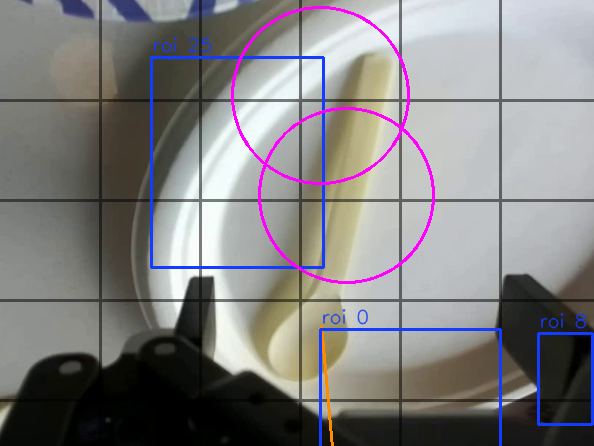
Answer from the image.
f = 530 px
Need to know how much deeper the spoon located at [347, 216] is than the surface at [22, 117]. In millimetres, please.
Roughly 45 millimetres farther from the camera.

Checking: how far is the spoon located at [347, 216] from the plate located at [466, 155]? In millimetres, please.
approx 49 millimetres

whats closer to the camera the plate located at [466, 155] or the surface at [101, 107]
Looks like the surface at [101, 107].

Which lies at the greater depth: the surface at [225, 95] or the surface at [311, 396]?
The surface at [311, 396] is further.

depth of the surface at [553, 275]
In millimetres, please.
It's about 253 millimetres away.

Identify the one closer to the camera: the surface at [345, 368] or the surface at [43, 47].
The surface at [43, 47] is in front.

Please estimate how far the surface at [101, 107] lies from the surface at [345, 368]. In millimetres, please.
Somewhere around 174 millimetres.

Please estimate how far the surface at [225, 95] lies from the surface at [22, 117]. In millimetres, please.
I get 65 millimetres.

